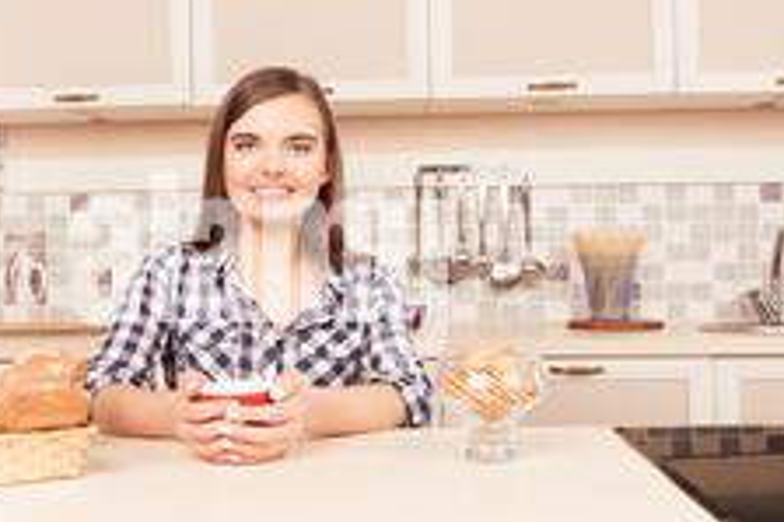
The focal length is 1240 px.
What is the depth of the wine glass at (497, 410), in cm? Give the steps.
Edge pixels: (491, 344), (491, 462)
Physical size ~ 12.7 cm
Size in pixels = 462 - 344 = 118 px
Distance from the camera = focal length * physical size / size in pixels = 1240 * 12.7 / 118 = 133.5 cm
